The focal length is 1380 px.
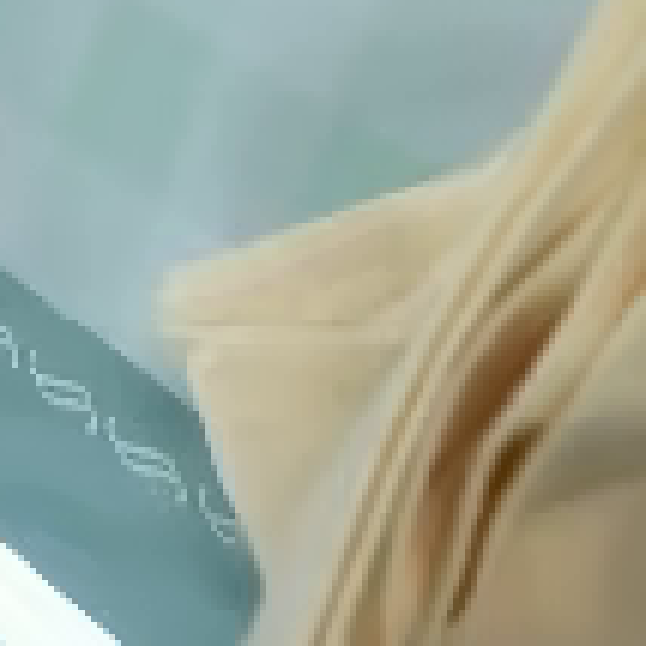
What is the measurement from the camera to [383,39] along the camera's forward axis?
0.31 meters

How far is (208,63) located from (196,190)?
0.103 ft

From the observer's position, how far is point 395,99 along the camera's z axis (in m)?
0.31

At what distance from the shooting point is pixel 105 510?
36.9cm

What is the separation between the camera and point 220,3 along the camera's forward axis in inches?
13.53

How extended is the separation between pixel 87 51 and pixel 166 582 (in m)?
0.14

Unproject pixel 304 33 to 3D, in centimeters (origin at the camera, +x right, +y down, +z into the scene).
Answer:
(-0.4, -6.6, 32.7)

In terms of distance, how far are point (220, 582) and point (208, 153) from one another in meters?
0.11

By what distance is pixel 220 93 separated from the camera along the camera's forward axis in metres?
0.34

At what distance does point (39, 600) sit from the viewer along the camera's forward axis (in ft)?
1.27

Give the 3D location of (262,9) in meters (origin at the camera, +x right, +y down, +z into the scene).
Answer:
(-0.014, -0.073, 0.335)

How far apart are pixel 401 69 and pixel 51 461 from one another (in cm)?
14.9

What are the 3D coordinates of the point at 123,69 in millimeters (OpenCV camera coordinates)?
(-51, -64, 360)

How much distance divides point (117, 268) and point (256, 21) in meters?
0.07

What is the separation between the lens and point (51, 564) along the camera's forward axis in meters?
0.38

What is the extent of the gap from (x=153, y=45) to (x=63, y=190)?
0.04m

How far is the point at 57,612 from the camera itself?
38.1cm

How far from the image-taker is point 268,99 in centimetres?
33.3
